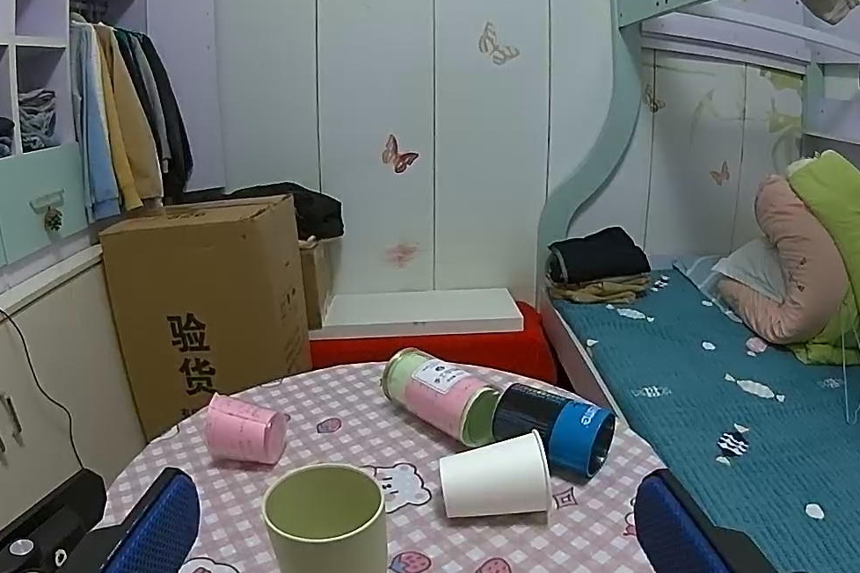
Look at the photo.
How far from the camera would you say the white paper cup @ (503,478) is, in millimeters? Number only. 426
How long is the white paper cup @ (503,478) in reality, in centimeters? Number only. 8.8
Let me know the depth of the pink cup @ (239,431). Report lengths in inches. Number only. 20.1
